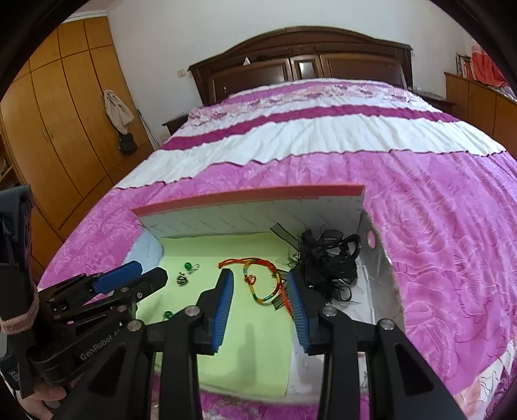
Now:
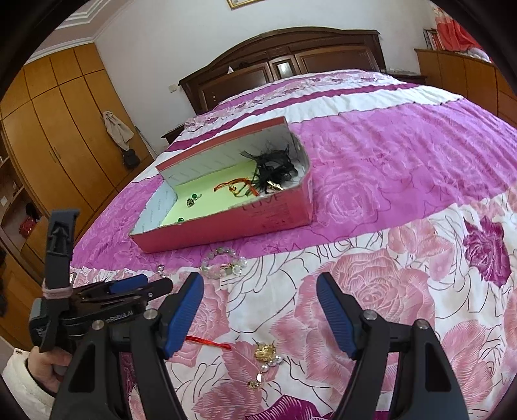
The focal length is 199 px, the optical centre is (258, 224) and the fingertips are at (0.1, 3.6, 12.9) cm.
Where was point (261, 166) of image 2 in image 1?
[305, 255]
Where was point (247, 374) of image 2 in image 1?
out of view
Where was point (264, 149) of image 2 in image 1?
[311, 226]
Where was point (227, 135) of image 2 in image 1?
[252, 192]
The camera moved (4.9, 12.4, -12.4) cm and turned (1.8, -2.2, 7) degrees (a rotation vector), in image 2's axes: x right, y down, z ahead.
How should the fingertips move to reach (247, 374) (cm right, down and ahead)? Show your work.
Same point in image 1: out of view, so can't triangulate
Estimated depth ≈ 12.2 cm
Right of the camera ≈ -0.9 cm
Down from the camera ≈ 11.7 cm
Offset = (right, down, depth) - fingertips = (-0.9, 11.7, 12.2) - (0.1, 3.6, 12.9) = (-1.0, 8.1, -0.7) cm
Between the fingers? no
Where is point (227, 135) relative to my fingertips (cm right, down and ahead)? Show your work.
Same point in image 1: (252, 192)
Lens distortion: too large to triangulate
Estimated depth ≈ 30.1 cm
Right of the camera ≈ -5.2 cm
Down from the camera ≈ -14.7 cm
Offset = (right, down, depth) - fingertips = (-5.2, -14.7, 30.1) - (0.1, 3.6, 12.9) = (-5.3, -18.3, 17.2) cm
Between the fingers? no
